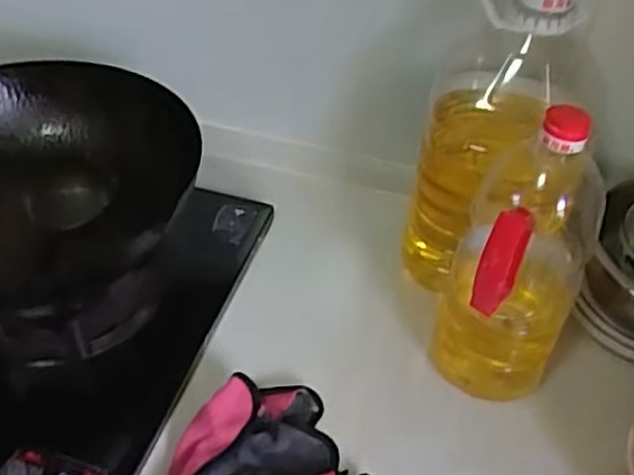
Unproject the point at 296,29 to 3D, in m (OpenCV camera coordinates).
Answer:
(-0.027, -0.273, 0.941)

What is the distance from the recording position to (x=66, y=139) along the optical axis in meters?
0.759

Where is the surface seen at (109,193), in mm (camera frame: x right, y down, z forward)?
(-211, -45, 728)

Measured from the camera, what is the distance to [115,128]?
0.745 metres

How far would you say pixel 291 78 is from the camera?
1076mm

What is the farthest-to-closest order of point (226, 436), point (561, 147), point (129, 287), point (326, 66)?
point (326, 66) → point (129, 287) → point (226, 436) → point (561, 147)

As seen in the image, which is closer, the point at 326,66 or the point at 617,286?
the point at 617,286

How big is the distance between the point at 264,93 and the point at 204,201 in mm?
340

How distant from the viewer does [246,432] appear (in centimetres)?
61.1

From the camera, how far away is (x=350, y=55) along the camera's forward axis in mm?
1000

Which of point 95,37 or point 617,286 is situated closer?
point 617,286

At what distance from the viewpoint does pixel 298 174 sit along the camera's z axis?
36.63 inches

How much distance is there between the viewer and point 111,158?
0.744 metres

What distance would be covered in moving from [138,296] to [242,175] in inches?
10.67

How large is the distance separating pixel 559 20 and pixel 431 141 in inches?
7.15

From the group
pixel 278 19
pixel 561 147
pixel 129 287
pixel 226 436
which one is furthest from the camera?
pixel 278 19

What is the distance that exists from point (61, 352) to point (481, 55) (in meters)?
0.489

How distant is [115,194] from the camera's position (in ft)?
2.386

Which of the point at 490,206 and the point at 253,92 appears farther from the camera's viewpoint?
the point at 253,92

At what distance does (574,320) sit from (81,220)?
49.1 cm

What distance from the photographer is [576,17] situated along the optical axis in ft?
1.978

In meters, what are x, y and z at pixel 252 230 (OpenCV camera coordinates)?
(-0.072, -0.008, 0.802)

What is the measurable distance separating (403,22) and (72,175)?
1.376 feet
